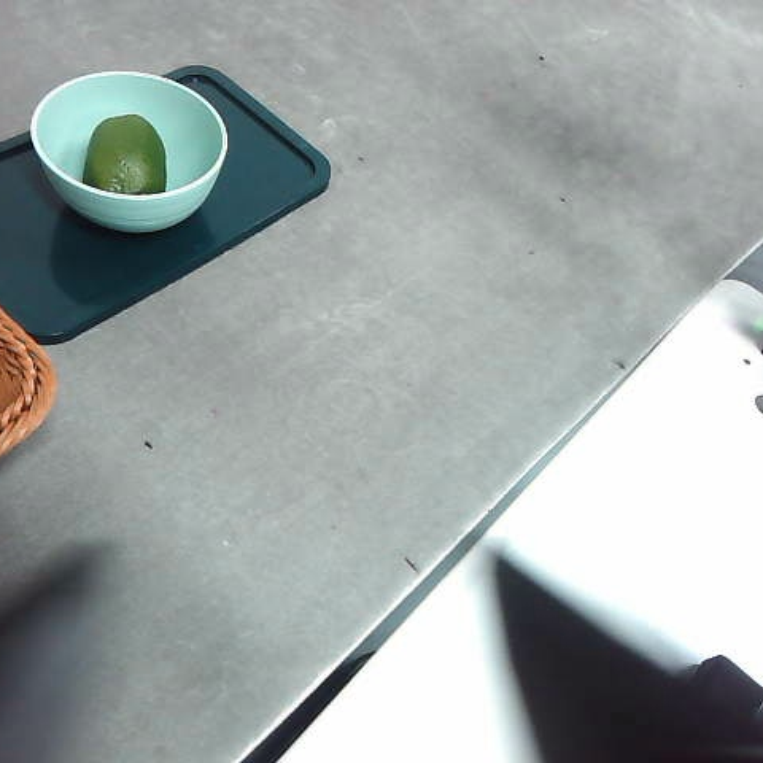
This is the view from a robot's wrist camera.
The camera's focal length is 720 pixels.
please estimate depth for the dark tray at <62, 274>
The camera is 46.0 cm from the dark tray at <62, 274>.
What is the distance between the camera and the avocado at <126, 158>?
About 46.5 cm.
With the gripper opened to 20 cm, will the bowl at <189, 126> fit between the fingers? Answer yes or no.
Yes
Determine whether the avocado at <126, 158> is narrower than 3 cm. Answer yes or no.
No
What is the depth value of the bowl at <189, 126>?
The camera is 49.8 cm from the bowl at <189, 126>.
